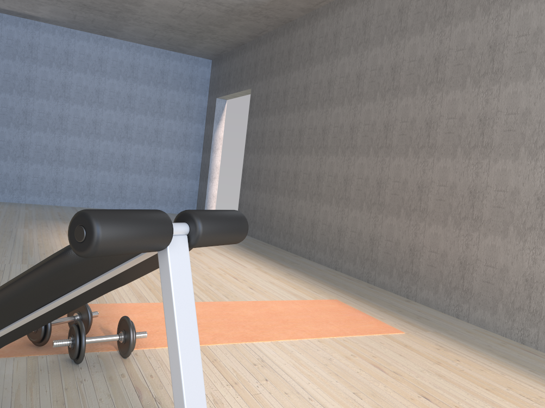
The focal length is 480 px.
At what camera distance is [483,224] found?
3234 mm

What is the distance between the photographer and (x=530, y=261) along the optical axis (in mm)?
2922

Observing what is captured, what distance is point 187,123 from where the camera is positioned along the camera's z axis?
8427mm

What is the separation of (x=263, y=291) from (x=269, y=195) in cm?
268

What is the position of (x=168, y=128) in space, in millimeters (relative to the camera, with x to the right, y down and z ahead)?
(-1794, -1304, 8278)

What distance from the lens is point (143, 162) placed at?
26.7 ft

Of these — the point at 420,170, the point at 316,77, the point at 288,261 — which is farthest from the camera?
the point at 316,77

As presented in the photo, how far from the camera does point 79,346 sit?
6.21 ft

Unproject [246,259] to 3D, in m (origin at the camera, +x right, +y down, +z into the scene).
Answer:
(-0.25, 0.55, 4.74)

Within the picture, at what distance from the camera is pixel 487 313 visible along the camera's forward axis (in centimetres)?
316

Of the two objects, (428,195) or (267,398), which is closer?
(267,398)

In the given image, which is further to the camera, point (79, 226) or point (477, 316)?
point (477, 316)

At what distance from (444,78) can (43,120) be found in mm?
6131

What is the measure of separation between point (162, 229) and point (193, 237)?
0.11 meters

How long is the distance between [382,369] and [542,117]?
184cm

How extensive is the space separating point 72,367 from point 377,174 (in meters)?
3.04

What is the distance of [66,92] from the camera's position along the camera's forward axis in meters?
7.51

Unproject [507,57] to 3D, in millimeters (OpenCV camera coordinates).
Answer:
(1545, -962, 3166)

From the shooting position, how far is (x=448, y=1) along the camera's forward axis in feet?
12.0

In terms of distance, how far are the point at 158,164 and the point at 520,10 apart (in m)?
6.29

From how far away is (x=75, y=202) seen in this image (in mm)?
7731

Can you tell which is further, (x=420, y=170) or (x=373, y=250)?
(x=373, y=250)

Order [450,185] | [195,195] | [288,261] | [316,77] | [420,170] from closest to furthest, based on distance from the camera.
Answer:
[450,185], [420,170], [288,261], [316,77], [195,195]
